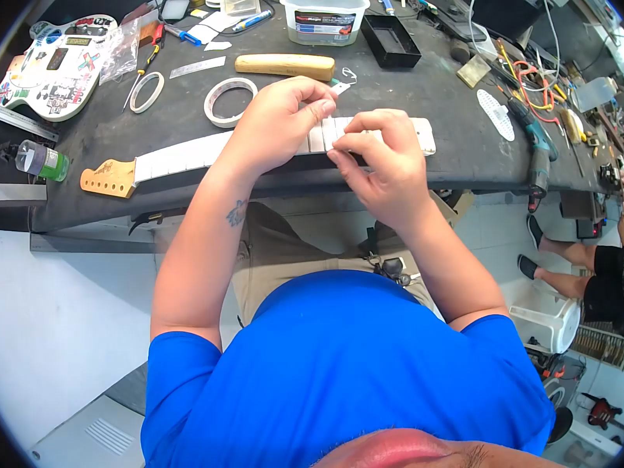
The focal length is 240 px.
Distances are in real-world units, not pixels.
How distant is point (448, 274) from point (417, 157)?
0.17 metres

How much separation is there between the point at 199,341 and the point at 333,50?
503 millimetres

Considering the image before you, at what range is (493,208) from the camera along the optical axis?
111.0cm

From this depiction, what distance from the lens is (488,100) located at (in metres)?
0.34

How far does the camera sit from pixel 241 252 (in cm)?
56.1

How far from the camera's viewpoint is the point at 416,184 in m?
0.23

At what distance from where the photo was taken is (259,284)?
53.9cm

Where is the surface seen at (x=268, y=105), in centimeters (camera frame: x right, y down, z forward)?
(-4.2, -12.2, 20.2)

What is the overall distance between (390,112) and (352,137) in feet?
0.16

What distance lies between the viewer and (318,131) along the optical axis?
12.25 inches

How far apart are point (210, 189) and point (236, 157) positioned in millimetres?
43

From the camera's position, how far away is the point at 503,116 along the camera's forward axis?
0.35 meters

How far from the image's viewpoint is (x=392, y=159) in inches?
8.19

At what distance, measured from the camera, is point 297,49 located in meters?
0.34

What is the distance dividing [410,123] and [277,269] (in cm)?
41.3

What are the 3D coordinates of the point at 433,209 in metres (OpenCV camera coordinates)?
(0.153, -0.031, 0.275)

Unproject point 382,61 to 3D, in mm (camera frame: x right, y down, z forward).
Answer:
(126, -315, 337)
